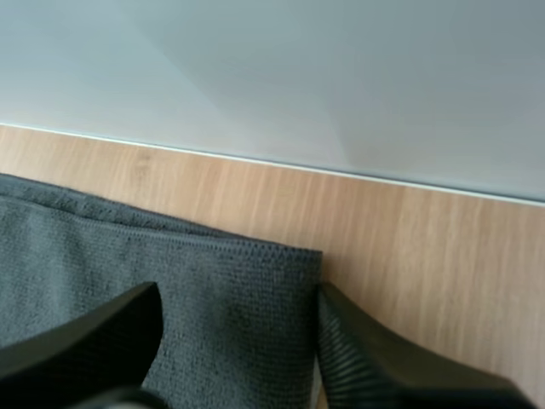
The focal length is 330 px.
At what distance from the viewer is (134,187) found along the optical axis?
16.9 centimetres

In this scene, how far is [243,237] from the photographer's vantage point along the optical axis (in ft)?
0.46

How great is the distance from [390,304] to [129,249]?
0.11 meters

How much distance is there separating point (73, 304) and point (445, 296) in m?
0.15

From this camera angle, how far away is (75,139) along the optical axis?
0.636 feet

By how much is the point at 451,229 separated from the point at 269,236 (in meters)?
0.07

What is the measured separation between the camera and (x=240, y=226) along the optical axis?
5.58 inches

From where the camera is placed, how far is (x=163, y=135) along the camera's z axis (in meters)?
0.16

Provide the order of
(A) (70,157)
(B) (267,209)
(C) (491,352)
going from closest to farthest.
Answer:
(C) (491,352)
(B) (267,209)
(A) (70,157)

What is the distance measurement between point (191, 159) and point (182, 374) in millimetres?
93

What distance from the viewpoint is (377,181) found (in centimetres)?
12.4

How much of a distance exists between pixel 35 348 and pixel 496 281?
0.12 meters

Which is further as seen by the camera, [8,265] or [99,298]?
[8,265]

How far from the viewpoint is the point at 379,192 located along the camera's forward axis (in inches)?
4.87

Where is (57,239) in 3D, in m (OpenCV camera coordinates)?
(-0.107, 0.016, 0.161)

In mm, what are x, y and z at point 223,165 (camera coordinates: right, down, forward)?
(-24, -19, 152)

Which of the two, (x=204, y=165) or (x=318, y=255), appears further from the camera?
(x=204, y=165)

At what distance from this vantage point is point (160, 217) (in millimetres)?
156

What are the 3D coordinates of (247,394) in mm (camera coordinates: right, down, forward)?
(-9, 64, 112)

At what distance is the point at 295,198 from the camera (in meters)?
0.14

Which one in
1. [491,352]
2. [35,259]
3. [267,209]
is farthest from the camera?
[35,259]

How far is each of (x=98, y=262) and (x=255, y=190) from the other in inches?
3.13

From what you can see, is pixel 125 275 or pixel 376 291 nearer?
pixel 376 291
